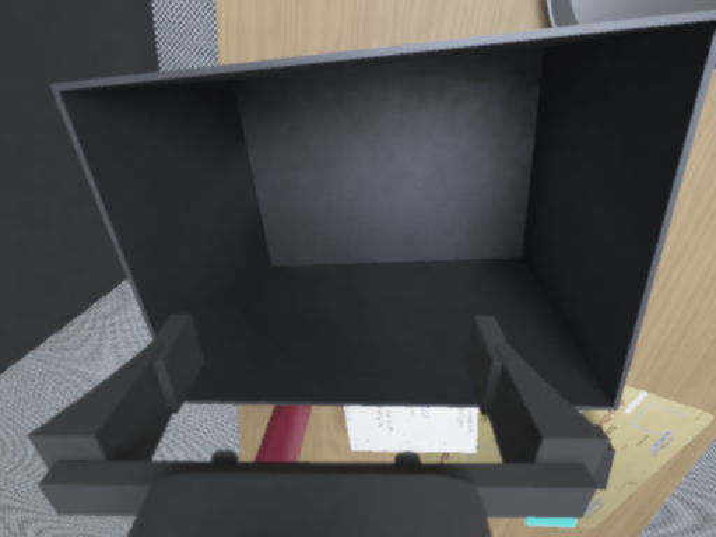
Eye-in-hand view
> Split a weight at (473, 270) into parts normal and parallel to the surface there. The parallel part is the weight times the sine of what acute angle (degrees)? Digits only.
90
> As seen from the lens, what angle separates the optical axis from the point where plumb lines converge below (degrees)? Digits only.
28
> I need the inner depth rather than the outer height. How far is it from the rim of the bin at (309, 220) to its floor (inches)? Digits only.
9
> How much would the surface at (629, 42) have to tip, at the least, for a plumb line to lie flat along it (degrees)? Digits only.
0
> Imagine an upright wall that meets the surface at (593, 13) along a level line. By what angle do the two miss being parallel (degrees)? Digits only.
90
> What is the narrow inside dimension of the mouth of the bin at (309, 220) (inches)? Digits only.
9
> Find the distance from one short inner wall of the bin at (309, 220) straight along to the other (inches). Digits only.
12
